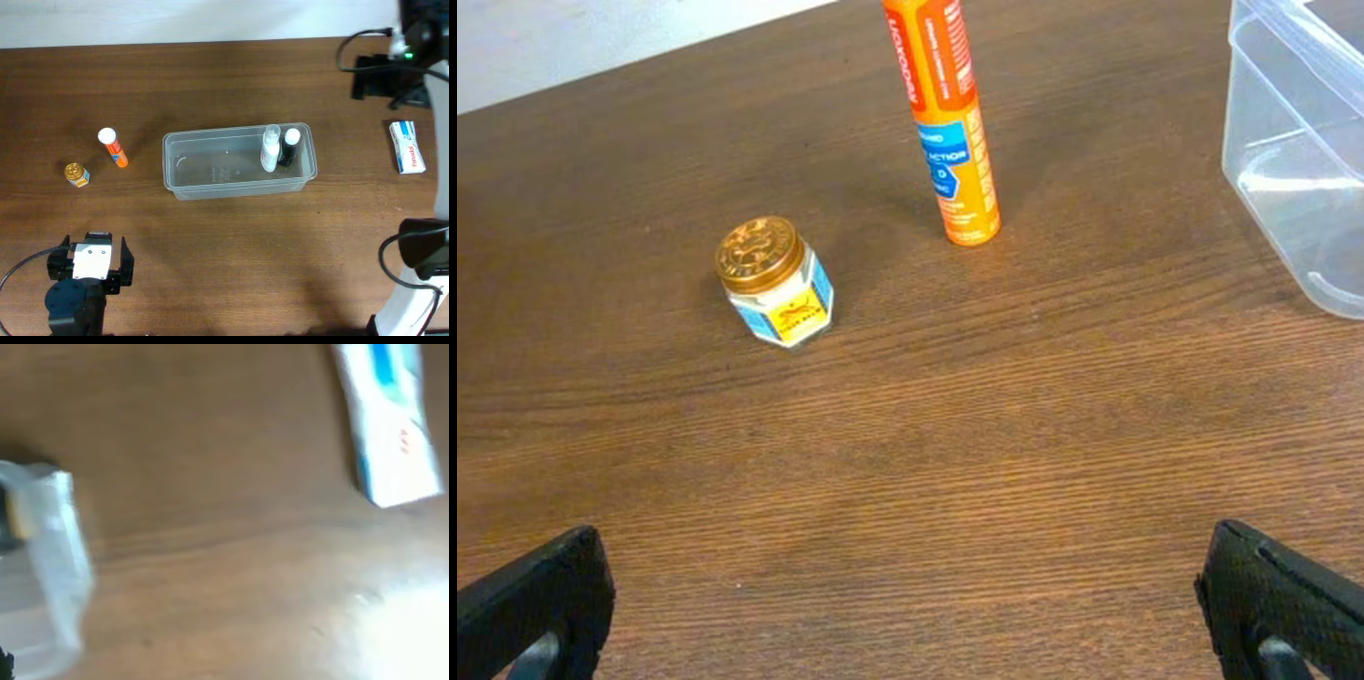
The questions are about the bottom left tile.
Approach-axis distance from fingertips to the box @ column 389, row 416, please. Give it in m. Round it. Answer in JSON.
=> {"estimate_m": 0.23}
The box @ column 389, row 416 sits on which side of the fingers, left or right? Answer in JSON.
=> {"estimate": "right"}
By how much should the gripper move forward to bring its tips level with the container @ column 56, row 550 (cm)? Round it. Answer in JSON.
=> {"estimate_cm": 18}
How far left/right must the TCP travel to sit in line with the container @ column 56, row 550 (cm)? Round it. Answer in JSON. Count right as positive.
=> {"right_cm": -11}
